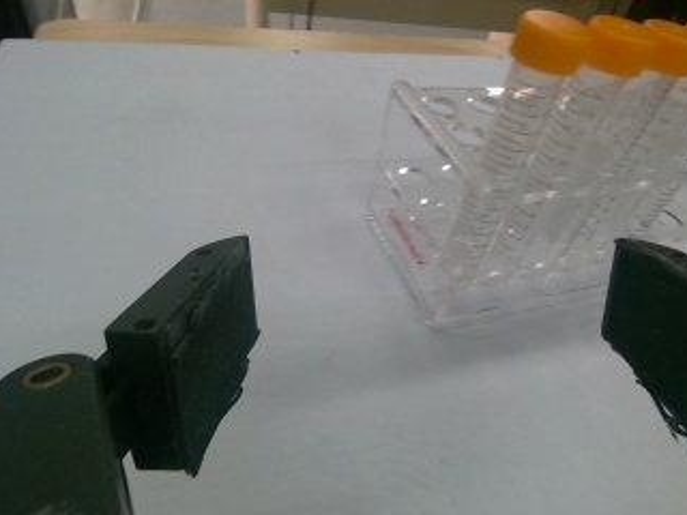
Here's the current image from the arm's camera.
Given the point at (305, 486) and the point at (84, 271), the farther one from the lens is the point at (84, 271).
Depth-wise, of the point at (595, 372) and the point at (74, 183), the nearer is the point at (595, 372).
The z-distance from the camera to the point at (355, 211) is 25 cm.
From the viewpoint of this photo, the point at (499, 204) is 16 cm away.
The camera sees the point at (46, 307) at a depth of 18 cm.
